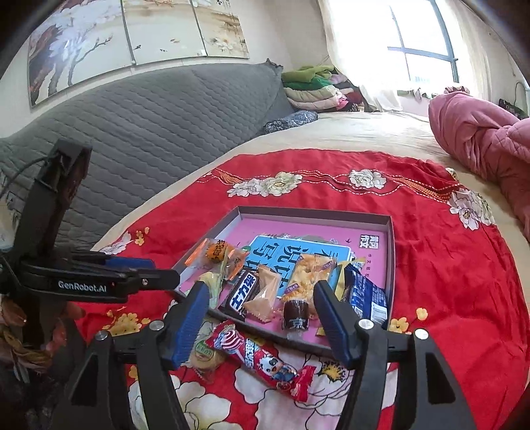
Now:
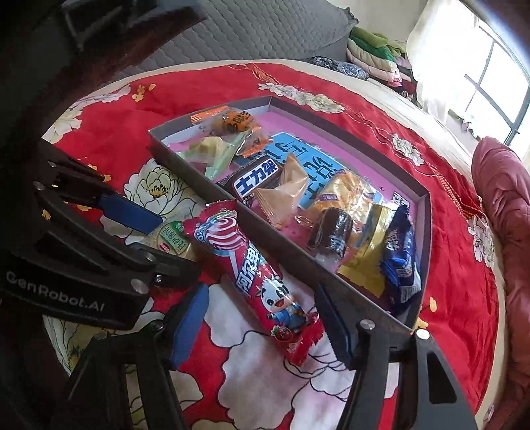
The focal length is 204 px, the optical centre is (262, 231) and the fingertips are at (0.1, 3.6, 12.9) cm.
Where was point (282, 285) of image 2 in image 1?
[272, 358]
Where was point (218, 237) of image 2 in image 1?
[227, 344]
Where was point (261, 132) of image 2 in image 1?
[238, 250]
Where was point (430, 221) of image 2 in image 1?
[394, 246]
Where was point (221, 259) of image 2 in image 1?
[233, 355]
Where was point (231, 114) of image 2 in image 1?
[210, 248]
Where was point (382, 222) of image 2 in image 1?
[340, 283]
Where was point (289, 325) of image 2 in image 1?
[285, 380]
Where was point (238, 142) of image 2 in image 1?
[223, 270]
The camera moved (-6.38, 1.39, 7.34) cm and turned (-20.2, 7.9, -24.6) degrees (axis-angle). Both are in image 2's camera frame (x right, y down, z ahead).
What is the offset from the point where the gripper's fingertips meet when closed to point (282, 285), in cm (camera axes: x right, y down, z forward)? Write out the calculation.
In image 1: (272, 358)
Lens distortion: too large to triangulate
Depth by eye: about 11.7 cm
Right of the camera = (x - centre x) * depth / focal length = (282 - 262) * 11.7 / 204 = 1.1 cm
Down from the camera = (y - centre y) * depth / focal length = (285 - 231) * 11.7 / 204 = 3.1 cm
Offset = (right, down, depth) - fingertips = (1.1, 3.1, 11.7) - (0.1, 3.6, 12.9) = (1.0, -0.5, -1.2) cm
Is that point where the fingertips would close? yes
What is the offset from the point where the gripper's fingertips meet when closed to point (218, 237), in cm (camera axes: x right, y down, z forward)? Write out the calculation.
In image 1: (227, 344)
Lens distortion: too large to triangulate
Depth by eye: about 11.8 cm
Right of the camera = (x - centre x) * depth / focal length = (218 - 262) * 11.8 / 204 = -2.5 cm
Down from the camera = (y - centre y) * depth / focal length = (237 - 231) * 11.8 / 204 = 0.3 cm
Offset = (right, down, depth) - fingertips = (-2.5, 0.3, 11.8) - (0.1, 3.6, 12.9) = (-2.6, -3.3, -1.1) cm
Is that point where the fingertips would close? no
